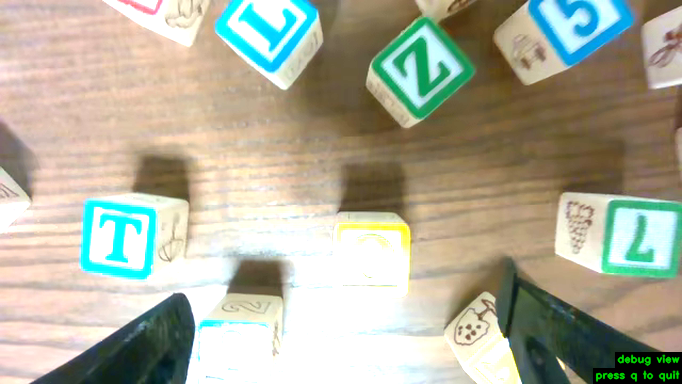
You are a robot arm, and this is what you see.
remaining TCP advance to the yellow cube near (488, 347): 29 millimeters
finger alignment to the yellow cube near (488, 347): 61 millimeters right and 45 millimeters down
